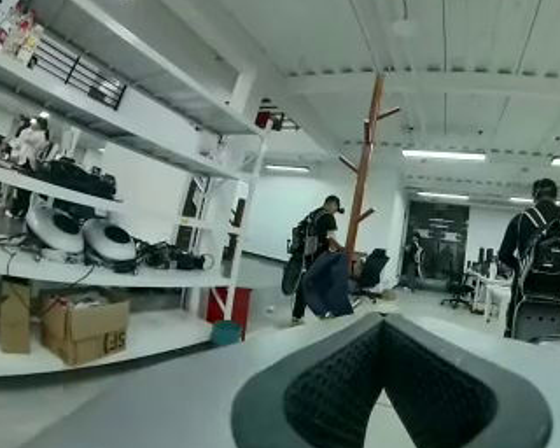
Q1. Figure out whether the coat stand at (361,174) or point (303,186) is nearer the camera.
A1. The coat stand at (361,174).

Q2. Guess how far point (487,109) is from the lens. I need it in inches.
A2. 88 in.

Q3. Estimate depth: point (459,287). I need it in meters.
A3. 4.40 m.

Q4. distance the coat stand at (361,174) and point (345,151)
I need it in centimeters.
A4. 412 cm.

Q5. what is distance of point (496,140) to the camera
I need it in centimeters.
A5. 280 cm.

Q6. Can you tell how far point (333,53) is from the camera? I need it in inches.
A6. 92 in.

